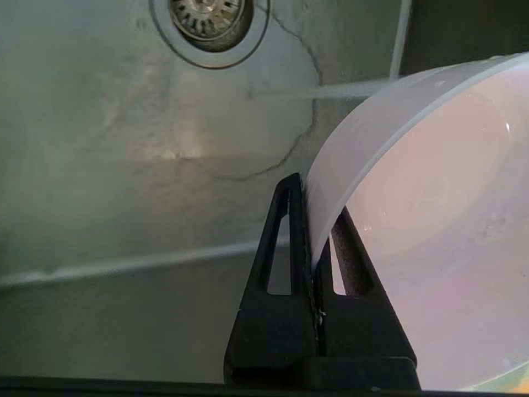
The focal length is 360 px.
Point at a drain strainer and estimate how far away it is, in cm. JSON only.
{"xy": [211, 19], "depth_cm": 35.1}
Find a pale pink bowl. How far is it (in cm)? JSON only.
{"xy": [470, 220], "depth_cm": 18.4}
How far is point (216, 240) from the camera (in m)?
0.42
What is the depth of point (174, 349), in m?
0.32
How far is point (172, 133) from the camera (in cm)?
37.6
